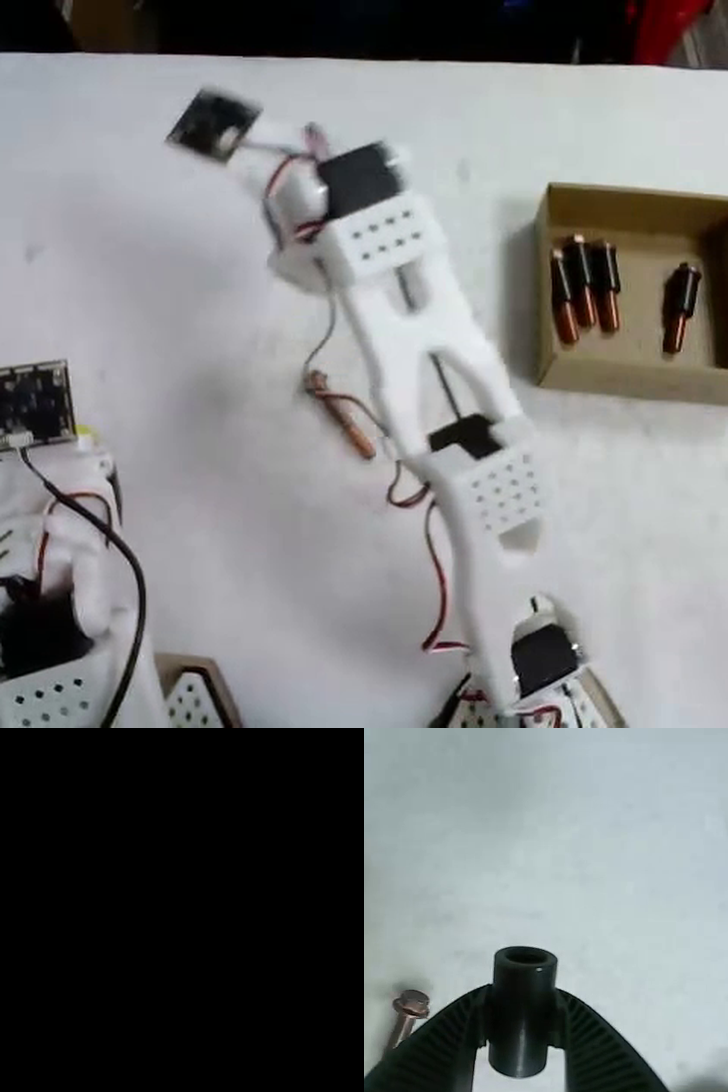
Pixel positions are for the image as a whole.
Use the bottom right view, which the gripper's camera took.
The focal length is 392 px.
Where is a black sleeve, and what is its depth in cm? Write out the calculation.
Location: (523, 966)
Edge pixels: (517, 1077), (524, 946)
Span in pixels = √((524 - 517)² + (1077 - 946)²) = 131 px
True span ≈ 4.2 cm
Distance from the camera = focal length · true span / span in pixels = 392 · 4.2 / 131 = 12.6 cm
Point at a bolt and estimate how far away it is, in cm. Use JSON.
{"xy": [404, 1018], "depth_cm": 21.6}
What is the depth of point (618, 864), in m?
0.241
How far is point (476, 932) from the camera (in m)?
0.229
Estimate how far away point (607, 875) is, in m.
0.240
